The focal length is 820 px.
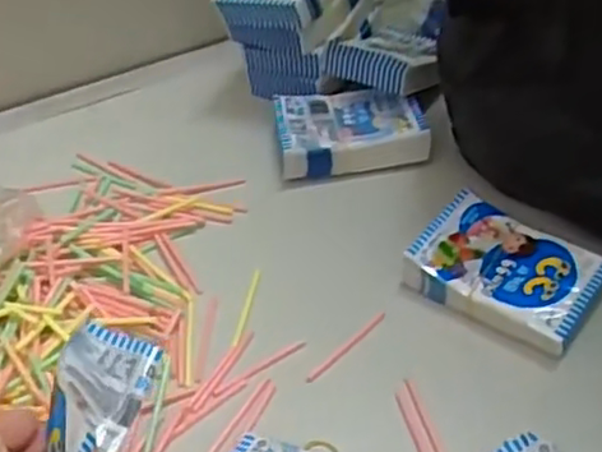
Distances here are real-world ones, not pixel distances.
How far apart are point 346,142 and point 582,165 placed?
0.547 ft

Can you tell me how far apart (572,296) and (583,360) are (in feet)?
0.20

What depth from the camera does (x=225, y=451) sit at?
44.9 centimetres

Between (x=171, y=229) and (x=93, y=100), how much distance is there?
188 millimetres

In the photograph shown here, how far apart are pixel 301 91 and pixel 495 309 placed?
0.24 m

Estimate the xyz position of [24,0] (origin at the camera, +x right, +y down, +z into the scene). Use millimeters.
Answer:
(-287, -234, 843)

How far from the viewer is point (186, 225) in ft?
1.85

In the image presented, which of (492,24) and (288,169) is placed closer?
(492,24)

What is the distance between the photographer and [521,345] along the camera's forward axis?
481 millimetres

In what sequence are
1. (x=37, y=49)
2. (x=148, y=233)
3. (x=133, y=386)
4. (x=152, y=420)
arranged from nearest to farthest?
(x=133, y=386) → (x=152, y=420) → (x=148, y=233) → (x=37, y=49)

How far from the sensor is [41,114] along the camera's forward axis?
67.7 centimetres

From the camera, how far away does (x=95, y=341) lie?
396mm

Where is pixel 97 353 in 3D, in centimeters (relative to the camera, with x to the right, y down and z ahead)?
(-9.9, 6.2, 39.4)

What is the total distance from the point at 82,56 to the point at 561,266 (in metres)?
0.58

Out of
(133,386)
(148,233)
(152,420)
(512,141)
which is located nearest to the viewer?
(133,386)

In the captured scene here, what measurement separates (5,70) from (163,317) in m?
0.47

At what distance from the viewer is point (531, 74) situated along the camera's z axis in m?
0.47

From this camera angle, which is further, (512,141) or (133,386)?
(512,141)

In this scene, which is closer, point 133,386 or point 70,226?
point 133,386

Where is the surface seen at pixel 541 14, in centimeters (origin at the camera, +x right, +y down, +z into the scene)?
(13.2, -11.6, 44.9)

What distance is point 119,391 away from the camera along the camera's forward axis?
15.18 inches

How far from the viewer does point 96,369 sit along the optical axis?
0.39m

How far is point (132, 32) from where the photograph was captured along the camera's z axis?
88.1cm
